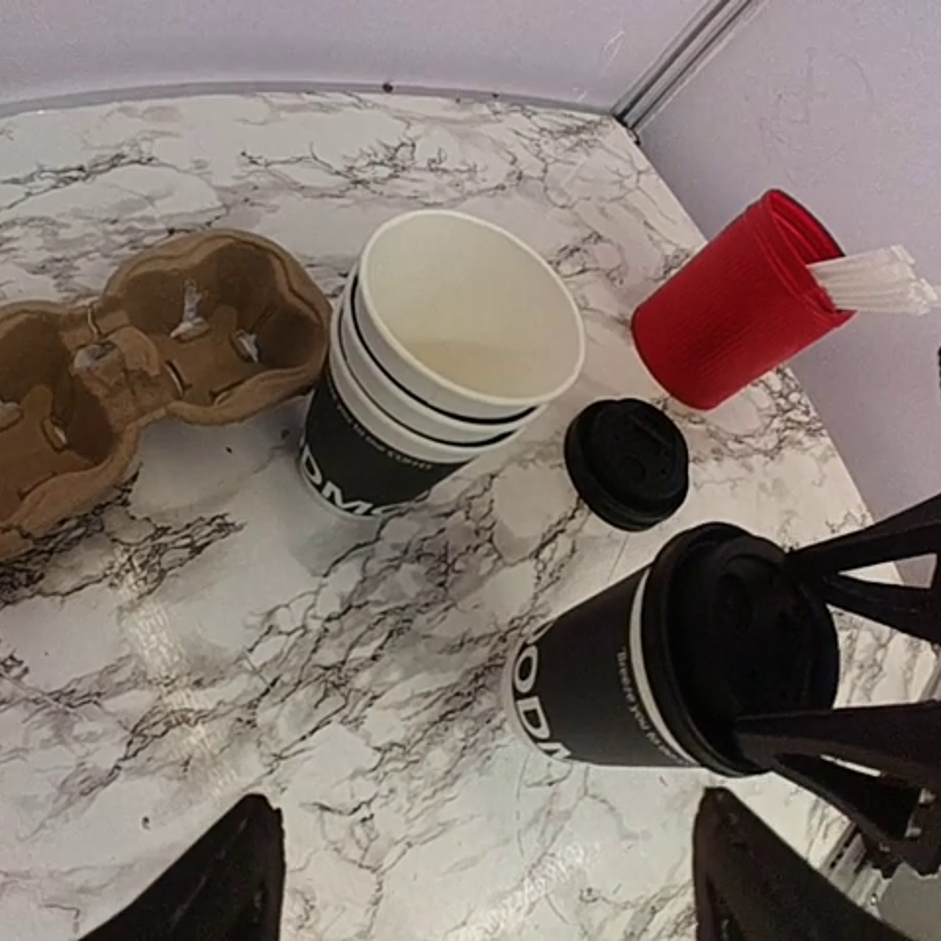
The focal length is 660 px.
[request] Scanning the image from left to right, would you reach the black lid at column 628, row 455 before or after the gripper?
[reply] after
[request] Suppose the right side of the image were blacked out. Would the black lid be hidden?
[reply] yes
